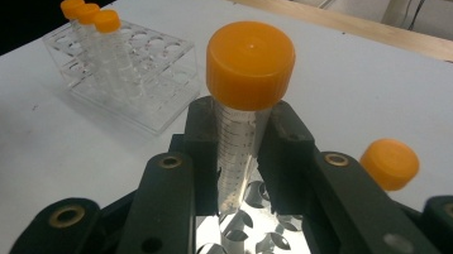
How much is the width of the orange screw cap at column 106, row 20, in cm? 2.0 cm
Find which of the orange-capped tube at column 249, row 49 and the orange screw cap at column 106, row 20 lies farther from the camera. the orange screw cap
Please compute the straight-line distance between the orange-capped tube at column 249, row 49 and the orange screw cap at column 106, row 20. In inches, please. 7.8 in
